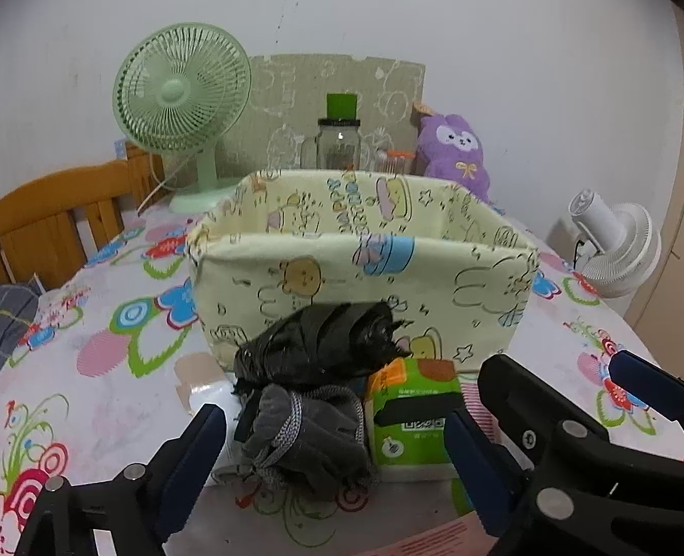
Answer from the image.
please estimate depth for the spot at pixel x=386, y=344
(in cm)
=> 11.3
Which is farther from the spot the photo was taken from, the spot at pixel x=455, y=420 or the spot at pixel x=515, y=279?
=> spot at pixel x=515, y=279
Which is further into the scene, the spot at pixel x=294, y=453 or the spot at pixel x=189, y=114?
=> spot at pixel x=189, y=114
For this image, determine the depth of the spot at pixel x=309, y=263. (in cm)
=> 14.5
